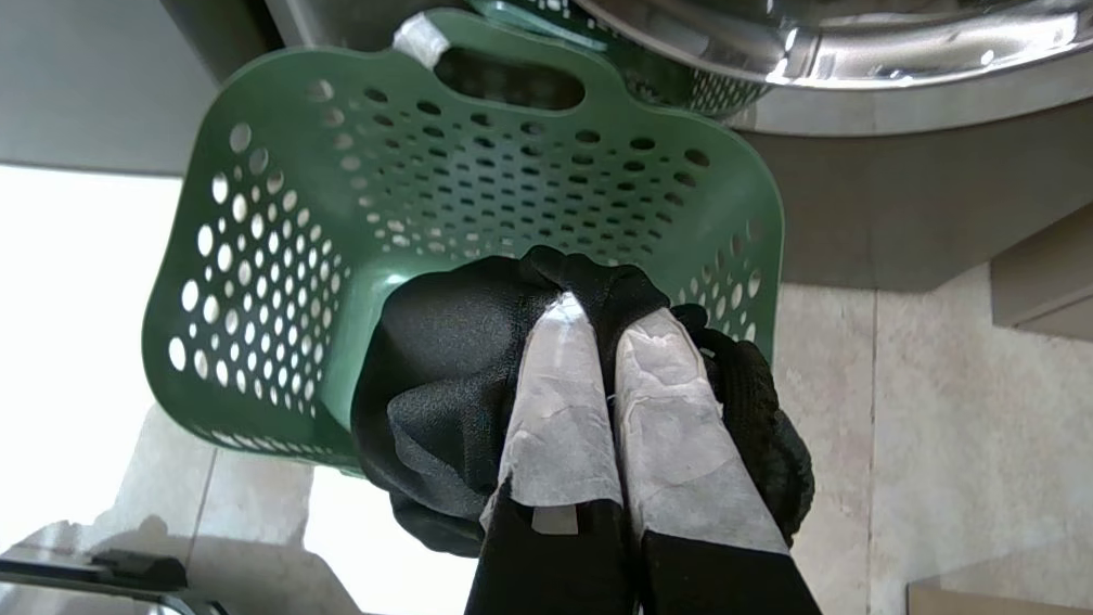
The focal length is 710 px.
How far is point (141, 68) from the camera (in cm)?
57.1
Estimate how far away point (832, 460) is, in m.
0.728
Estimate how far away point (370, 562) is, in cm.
67.3
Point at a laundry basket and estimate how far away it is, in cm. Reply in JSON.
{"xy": [370, 178], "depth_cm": 60.2}
